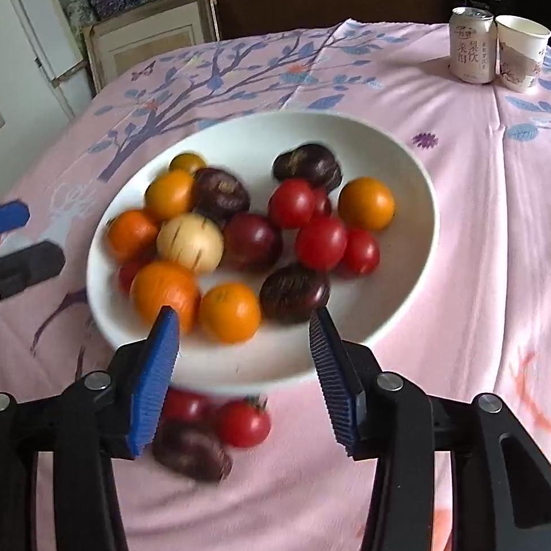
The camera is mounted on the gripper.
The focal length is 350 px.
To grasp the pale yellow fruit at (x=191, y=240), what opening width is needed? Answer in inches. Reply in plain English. Around 1.6 inches across.
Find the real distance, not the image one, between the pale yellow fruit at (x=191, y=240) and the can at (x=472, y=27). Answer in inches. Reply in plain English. Looks like 15.5 inches.
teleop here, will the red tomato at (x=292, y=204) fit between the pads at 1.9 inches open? Yep
